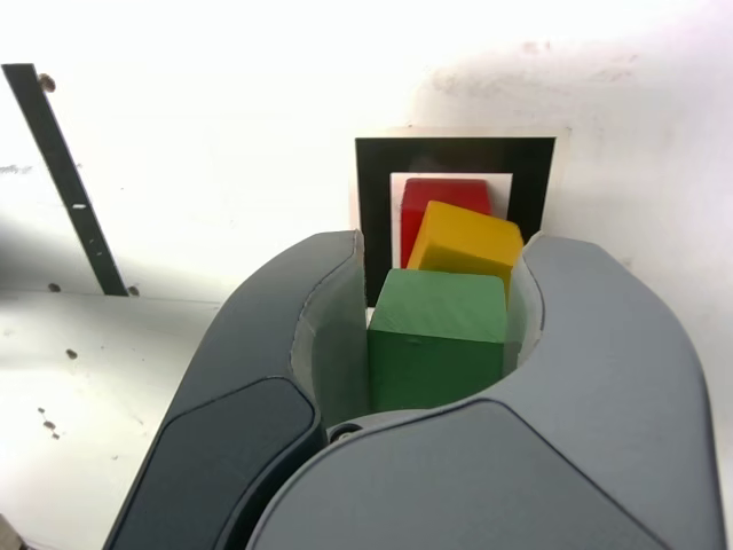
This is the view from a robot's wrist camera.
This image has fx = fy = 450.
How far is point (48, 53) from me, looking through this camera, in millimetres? 230 mm.
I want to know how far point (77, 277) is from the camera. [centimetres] 31 cm.
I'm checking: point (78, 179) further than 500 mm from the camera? No.
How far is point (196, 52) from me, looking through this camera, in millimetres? 218 mm.
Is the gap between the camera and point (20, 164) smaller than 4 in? No.
